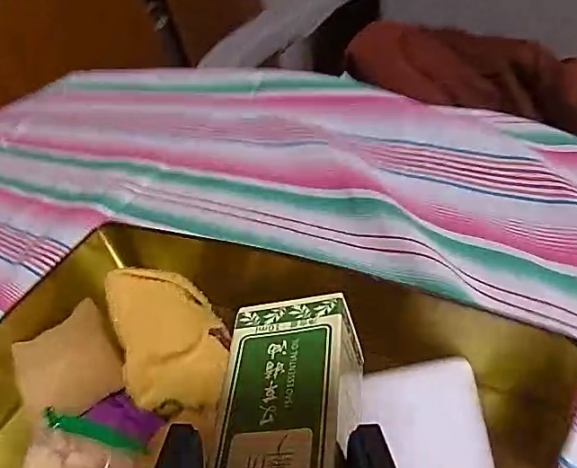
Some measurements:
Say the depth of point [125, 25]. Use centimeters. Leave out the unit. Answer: 107.5
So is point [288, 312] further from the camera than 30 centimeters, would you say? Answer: No.
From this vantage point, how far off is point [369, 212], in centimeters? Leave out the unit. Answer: 32.9
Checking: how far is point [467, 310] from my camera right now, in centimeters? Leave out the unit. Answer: 20.3
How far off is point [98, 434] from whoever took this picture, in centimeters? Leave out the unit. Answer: 20.2
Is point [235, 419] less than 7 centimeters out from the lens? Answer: No.
